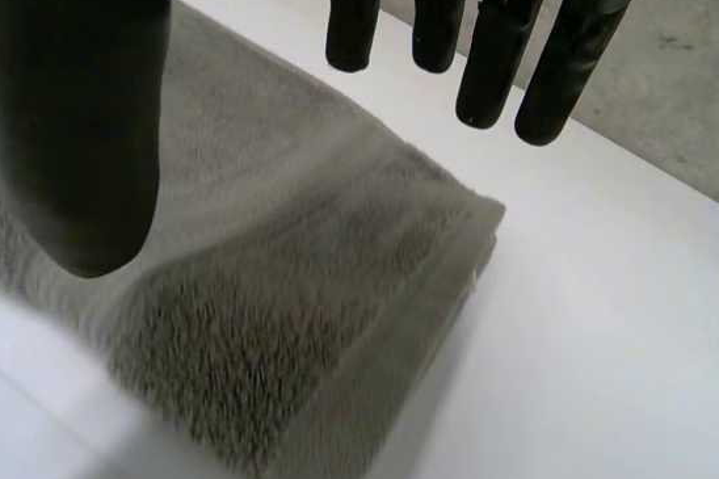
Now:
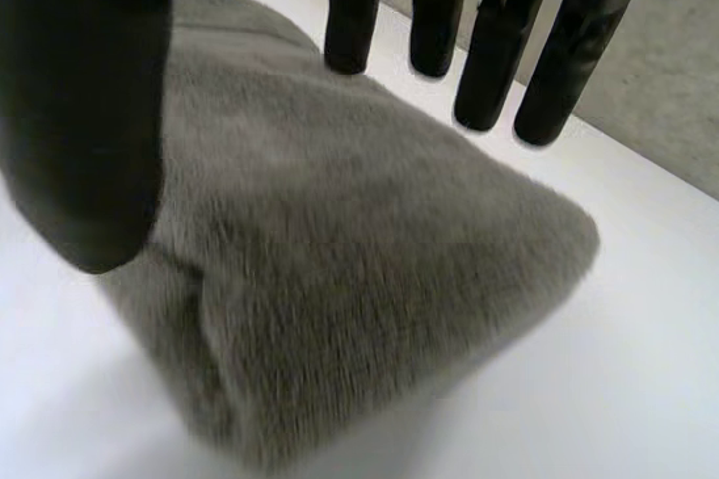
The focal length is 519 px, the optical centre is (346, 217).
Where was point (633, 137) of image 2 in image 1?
[397, 5]
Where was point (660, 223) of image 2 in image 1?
[403, 75]
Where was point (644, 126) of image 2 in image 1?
out of view
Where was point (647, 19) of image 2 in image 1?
out of view
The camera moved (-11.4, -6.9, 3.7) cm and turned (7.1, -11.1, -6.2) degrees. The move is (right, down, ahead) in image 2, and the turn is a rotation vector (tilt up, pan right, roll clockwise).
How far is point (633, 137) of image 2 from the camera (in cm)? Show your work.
In image 1: (397, 5)
Lens distortion: small
Without the rotation = (397, 5) rotated by (-7.1, 11.1, 6.2) degrees = (517, 82)
Parallax in x = 517 − 633 = -116 px
Pixels from centre = 517 − 346 = 171 px
Depth = (focal length × move right − pixels from centre × move ahead) / parallax = (519 × (-11.4) − 171 × 3.7) / (-116) = (-5916.6 − 632.7) / (-116) = -6549.3 / (-116) = 56.5 cm
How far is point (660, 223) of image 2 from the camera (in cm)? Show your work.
In image 1: (403, 75)
Lens distortion: small
Without the rotation = (403, 75) rotated by (-7.1, 11.1, 6.2) degrees = (517, 150)
Parallax in x = 517 − 660 = -143 px
Pixels from centre = 517 − 346 = 171 px
Depth = (focal length × move right − pixels from centre × move ahead) / parallax = (519 × (-11.4) − 171 × 3.7) / (-143) = (-5916.6 − 632.7) / (-143) = -6549.3 / (-143) = 45.8 cm
